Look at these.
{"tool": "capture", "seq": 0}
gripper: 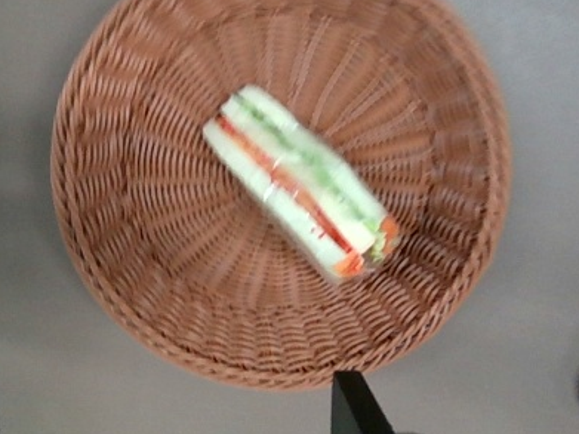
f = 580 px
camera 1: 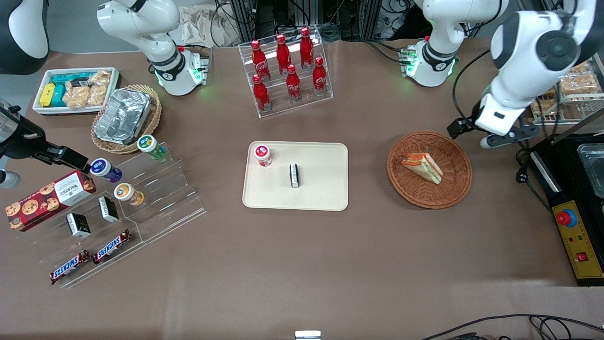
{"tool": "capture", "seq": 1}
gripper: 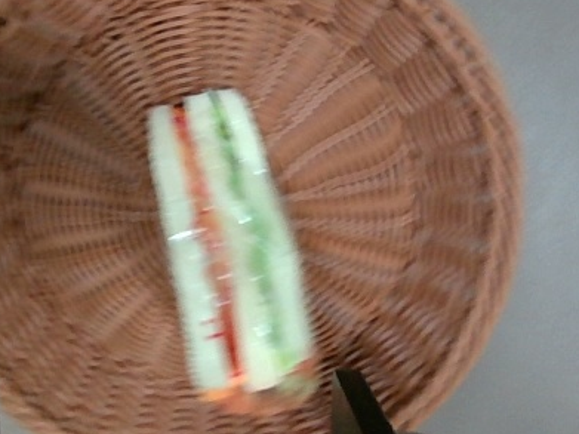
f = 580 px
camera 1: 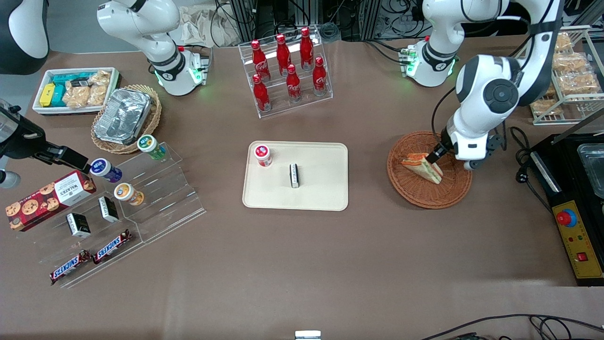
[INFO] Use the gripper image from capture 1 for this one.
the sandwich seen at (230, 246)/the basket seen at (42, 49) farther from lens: The basket.
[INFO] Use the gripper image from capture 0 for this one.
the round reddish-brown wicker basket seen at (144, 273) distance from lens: 41.3 cm.
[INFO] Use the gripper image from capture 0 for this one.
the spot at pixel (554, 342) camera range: 46.7 cm.
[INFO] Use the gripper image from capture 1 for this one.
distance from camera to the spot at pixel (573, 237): 32.7 cm.
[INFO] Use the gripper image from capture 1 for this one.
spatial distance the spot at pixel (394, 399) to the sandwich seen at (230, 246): 13.4 cm.
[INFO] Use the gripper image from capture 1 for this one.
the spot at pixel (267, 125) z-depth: 29.9 cm.
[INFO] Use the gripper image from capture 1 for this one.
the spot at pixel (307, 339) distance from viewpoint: 21.5 cm.
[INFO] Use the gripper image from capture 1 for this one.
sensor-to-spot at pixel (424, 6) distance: 24.8 cm.
